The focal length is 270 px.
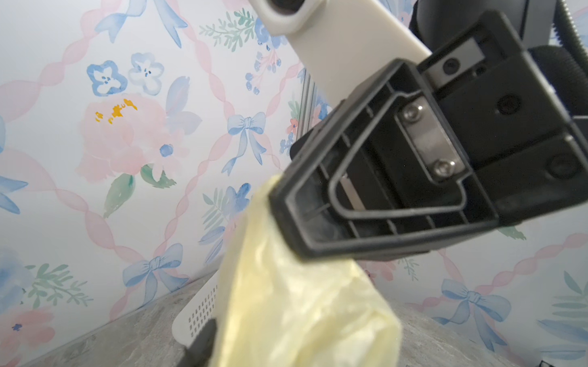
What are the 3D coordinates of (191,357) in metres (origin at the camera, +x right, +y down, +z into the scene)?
(-0.026, 0.042, 0.070)

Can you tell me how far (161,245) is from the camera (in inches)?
24.86

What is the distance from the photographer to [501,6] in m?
0.143

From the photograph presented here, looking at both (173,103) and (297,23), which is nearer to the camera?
(297,23)

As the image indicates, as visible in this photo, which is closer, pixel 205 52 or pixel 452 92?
pixel 452 92

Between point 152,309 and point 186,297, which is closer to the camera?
point 152,309

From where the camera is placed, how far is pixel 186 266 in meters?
0.702

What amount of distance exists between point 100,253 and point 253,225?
0.615 m

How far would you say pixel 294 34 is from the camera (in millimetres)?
122

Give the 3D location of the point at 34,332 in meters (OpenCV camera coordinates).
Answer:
(-0.462, 0.248, 0.467)

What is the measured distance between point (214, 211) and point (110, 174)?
0.279 metres

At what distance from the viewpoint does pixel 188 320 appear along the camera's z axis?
0.474m

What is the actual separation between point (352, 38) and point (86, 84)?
1.661 ft

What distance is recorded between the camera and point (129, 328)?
547 millimetres

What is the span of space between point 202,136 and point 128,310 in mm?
405

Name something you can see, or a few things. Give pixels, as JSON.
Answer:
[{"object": "film", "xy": [298, 326]}]

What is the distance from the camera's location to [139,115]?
20.51 inches

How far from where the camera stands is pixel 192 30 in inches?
21.96
